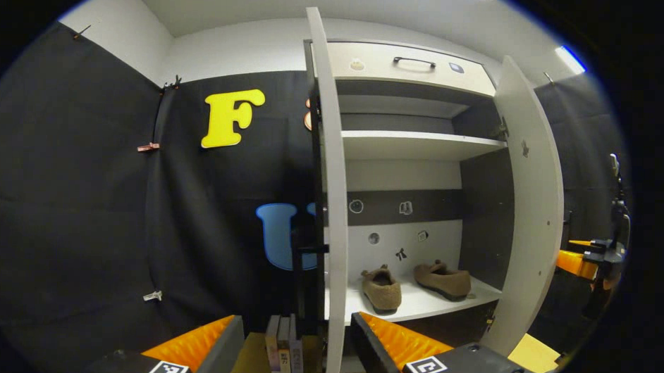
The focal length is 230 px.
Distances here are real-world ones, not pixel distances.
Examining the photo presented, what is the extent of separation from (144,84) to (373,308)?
4.359ft

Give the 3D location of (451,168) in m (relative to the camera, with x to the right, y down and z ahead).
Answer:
(0.426, -0.082, 0.720)

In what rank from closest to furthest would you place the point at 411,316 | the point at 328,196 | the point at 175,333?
the point at 328,196 → the point at 411,316 → the point at 175,333

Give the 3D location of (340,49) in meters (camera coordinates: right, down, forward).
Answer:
(0.045, -0.429, 0.514)

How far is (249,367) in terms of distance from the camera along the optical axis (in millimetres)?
469

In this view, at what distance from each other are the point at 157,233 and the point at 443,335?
113.6 centimetres

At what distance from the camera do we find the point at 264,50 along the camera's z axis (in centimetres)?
103.3

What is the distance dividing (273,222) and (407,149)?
62.8 cm

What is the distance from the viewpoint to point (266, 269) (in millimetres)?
882

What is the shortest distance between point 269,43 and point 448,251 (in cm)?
146.5

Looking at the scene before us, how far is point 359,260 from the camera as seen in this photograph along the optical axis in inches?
27.23

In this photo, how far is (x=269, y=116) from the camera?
3.194 feet

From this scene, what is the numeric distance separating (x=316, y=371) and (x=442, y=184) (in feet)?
2.638

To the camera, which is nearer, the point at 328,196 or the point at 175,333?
the point at 328,196

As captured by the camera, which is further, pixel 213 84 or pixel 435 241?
pixel 213 84

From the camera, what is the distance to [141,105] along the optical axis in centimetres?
67.0

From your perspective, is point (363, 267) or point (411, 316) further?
point (363, 267)

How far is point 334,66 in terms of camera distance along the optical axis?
1.654 feet

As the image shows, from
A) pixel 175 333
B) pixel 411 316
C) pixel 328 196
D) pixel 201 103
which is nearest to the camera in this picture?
pixel 328 196

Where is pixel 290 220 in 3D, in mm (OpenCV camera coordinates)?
(-174, 162, 918)

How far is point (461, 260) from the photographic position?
26.64 inches

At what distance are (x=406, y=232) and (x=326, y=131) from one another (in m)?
0.603

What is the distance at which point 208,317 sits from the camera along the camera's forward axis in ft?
2.402
